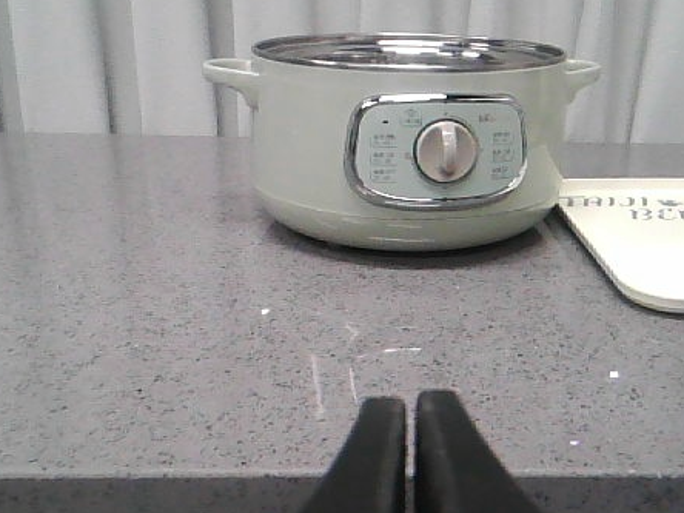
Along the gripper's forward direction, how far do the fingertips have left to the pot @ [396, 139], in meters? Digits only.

0.376

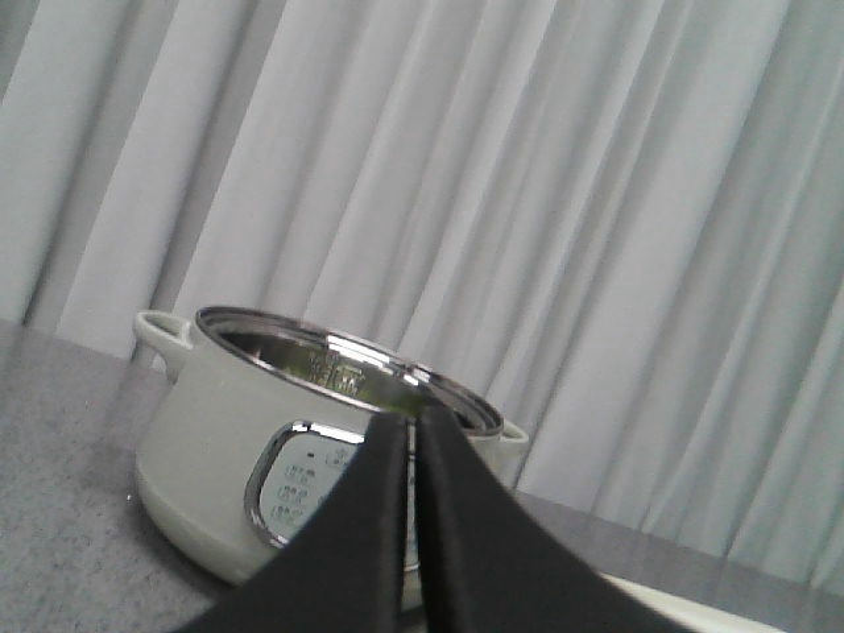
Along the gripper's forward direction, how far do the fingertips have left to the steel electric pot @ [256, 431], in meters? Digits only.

0.219

